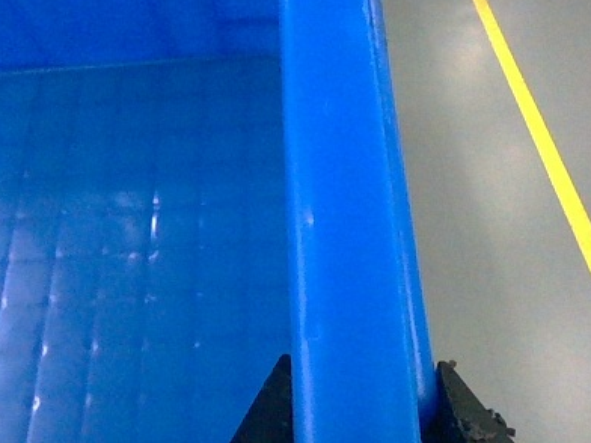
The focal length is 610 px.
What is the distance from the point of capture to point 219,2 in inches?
10.50

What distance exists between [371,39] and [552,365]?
1.271m

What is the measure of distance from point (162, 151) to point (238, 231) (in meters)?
0.057

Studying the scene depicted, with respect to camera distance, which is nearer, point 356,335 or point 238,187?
point 356,335

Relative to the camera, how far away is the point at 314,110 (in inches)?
3.57

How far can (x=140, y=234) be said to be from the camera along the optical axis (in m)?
0.266

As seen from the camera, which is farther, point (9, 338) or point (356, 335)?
point (9, 338)

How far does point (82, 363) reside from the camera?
24.2 cm

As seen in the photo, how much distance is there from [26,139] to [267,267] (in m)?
0.138

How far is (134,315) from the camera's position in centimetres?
24.9

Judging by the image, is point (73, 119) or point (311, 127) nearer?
point (311, 127)

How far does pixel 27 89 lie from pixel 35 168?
0.047 m

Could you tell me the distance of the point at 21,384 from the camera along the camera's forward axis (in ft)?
0.790

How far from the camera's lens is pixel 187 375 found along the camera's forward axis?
0.235 meters

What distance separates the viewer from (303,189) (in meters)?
0.085

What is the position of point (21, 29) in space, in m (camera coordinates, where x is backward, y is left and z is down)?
(-0.284, 0.128, -0.090)

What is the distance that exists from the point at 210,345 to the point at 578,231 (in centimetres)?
138.4

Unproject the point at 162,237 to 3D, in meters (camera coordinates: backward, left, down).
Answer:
(-0.264, 0.058, 0.007)

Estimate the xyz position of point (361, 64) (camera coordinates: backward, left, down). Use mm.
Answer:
(-94, -10, -24)

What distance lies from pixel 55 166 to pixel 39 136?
0.065 feet

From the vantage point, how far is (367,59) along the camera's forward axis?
9.4 centimetres
